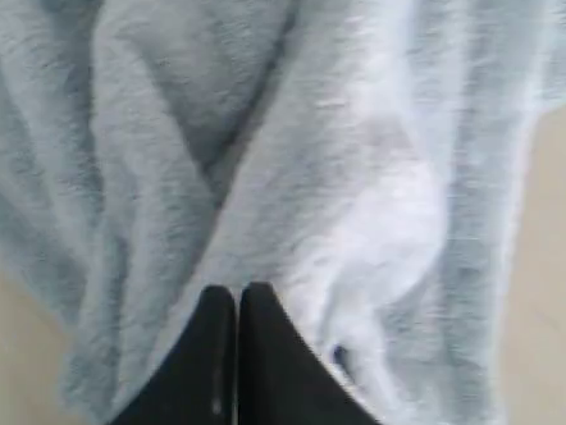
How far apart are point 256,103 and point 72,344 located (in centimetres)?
10.2

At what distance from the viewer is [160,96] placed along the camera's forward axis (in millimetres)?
191

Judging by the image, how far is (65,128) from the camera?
21.4cm

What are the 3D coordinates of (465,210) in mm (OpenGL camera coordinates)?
(57, 1, -203)

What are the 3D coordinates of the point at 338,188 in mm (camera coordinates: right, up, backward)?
(13, 6, -147)

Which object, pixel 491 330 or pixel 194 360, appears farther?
pixel 491 330

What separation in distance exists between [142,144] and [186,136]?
21mm

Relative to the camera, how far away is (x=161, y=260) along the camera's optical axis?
0.18 m

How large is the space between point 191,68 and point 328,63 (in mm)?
66

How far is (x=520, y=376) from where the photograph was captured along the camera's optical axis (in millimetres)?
220

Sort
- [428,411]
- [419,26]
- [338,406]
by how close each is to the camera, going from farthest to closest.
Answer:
[428,411] > [419,26] > [338,406]

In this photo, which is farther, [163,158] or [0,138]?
[0,138]

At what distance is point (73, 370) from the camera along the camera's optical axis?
0.21 m

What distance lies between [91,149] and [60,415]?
0.308 feet

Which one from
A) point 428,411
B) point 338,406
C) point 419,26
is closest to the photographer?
point 338,406

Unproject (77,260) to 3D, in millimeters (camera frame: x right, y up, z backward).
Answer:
(-72, -17, -221)

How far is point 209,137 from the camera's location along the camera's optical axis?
208 millimetres

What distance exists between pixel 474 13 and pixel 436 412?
4.86 inches

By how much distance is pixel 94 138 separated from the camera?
0.704 feet

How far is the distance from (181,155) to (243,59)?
43mm

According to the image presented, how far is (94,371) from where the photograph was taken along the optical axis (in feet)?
0.69

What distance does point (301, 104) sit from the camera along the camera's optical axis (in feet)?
0.49

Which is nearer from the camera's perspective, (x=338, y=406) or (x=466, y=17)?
(x=338, y=406)
